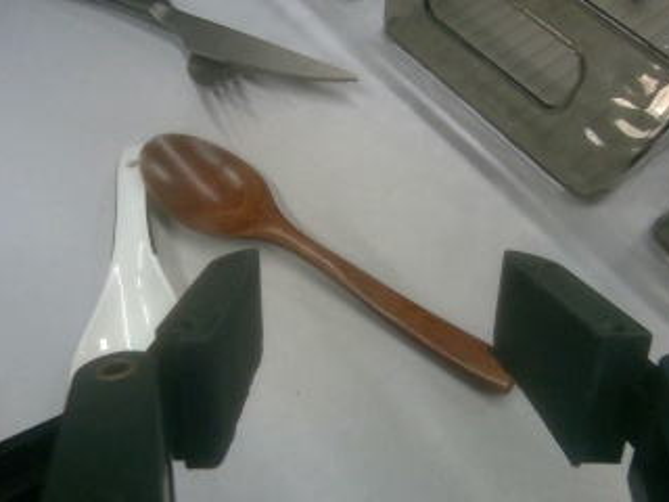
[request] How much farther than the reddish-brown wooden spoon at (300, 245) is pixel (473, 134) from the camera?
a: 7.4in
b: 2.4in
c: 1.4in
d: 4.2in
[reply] c
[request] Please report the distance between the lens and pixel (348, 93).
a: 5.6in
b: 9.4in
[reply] b
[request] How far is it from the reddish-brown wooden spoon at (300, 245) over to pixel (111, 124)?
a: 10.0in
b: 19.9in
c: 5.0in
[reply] c
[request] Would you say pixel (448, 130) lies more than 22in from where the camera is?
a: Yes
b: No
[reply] b
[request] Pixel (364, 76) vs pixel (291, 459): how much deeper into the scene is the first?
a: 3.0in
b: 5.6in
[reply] a
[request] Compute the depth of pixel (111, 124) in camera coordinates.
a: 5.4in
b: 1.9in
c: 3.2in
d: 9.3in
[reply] d
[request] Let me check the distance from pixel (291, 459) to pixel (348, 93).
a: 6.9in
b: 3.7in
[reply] a
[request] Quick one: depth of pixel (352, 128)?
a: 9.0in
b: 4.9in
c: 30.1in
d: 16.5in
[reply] a
